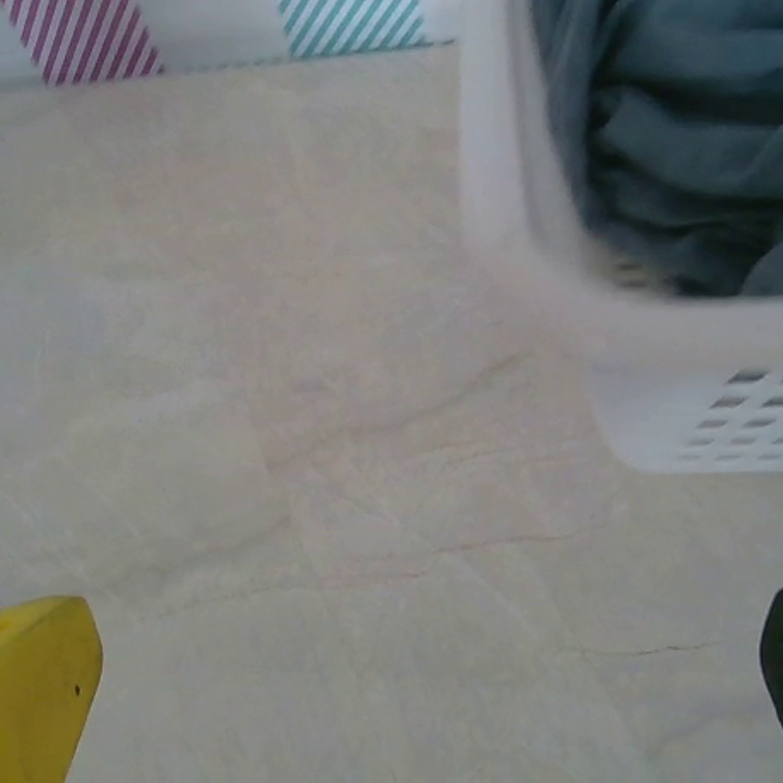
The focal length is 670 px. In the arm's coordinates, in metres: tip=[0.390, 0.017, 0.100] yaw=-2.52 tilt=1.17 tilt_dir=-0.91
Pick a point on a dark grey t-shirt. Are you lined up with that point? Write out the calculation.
Dark grey t-shirt: at (736, 118)
Where the gripper would land, going straight down: (470, 764)
Gap right in the image ≈ 0.094 m
Gap up in the image ≈ 0.157 m
Image right, in the arm's axes = (cos(yaw), sin(yaw)) = (cos(-2.52), sin(-2.52)) = (-0.813, -0.582)
Image up, in the arm's axes = (-sin(yaw), cos(yaw)) = (0.582, -0.813)
Move = gap right × image right + gap up × image up = 0.094 × (-0.813, -0.582) + 0.157 × (0.582, -0.813) = (0.015, -0.182) m
Goal = tip + move = (0.390, 0.017) + (0.015, -0.182) = (0.405, -0.165) m
Distance to move = √(0.015² + (-0.182)²) = 0.183 m
Lined up (within 0.02 m)? 0.183 ≥ 0.02, so no
